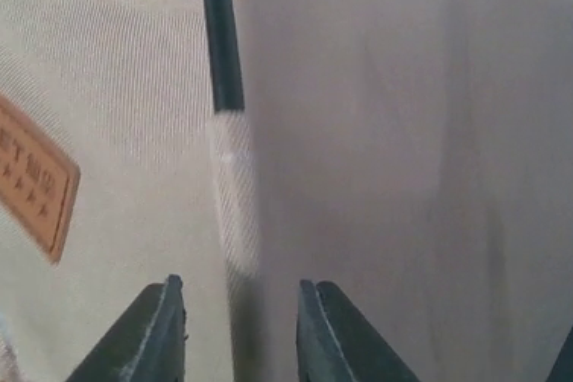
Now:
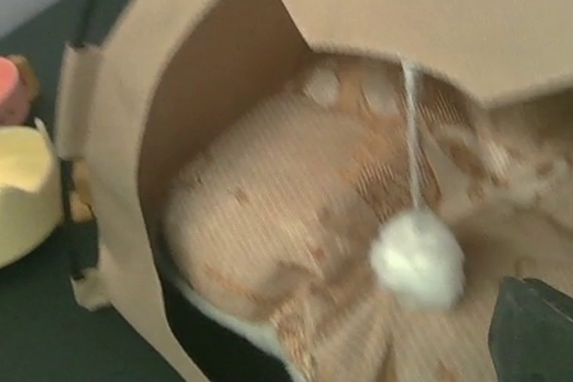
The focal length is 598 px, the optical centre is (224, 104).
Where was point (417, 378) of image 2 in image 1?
out of view
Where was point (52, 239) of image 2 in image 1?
out of view
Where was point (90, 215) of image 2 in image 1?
out of view
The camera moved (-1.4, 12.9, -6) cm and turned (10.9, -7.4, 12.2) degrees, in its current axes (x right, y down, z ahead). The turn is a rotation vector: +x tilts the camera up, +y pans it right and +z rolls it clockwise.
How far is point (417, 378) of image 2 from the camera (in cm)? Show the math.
Match in image 1: out of view, so can't triangulate
Estimated depth ≈ 25.6 cm
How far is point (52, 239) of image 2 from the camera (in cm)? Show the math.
Match in image 1: out of view, so can't triangulate
Estimated depth ≈ 48.0 cm
